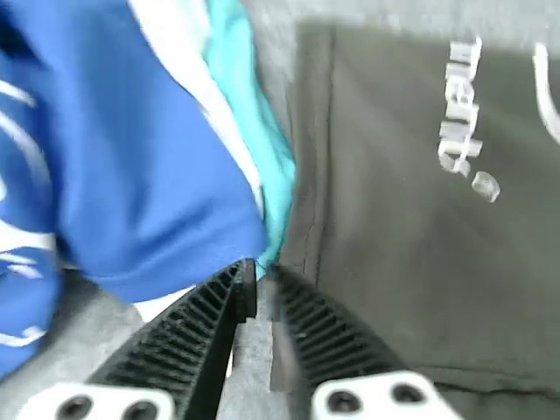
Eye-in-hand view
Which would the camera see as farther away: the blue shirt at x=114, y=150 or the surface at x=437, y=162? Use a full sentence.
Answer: Of the blue shirt at x=114, y=150 and the surface at x=437, y=162, the more distant from the viewpoint is the surface at x=437, y=162.
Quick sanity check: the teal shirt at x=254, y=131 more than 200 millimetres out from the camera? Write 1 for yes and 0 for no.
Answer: 0
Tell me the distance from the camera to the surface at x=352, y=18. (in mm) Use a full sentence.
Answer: In this image, the depth of the surface at x=352, y=18 is roughly 186 millimetres.
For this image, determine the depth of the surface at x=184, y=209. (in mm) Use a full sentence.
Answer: Looking through the camera, the surface at x=184, y=209 is about 136 millimetres away.
